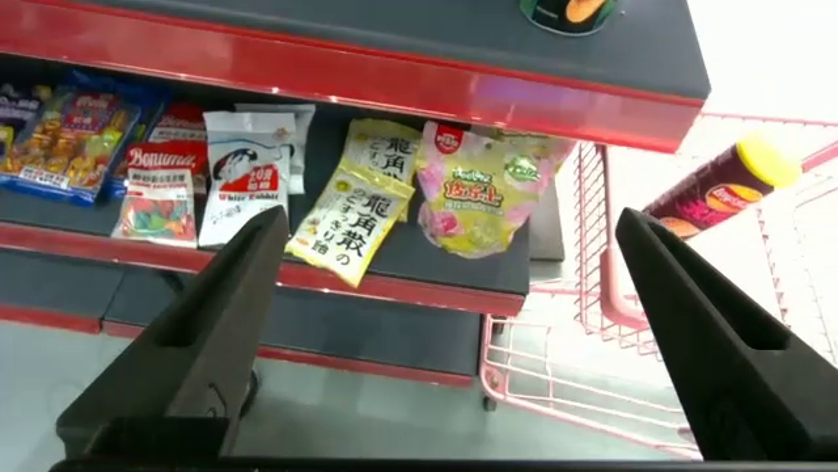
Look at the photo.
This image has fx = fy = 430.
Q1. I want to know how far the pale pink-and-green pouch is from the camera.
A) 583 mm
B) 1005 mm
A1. A) 583 mm

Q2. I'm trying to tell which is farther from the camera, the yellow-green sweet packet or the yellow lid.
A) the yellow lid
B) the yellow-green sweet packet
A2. B) the yellow-green sweet packet

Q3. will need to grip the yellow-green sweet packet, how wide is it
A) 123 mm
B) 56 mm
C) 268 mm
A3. A) 123 mm

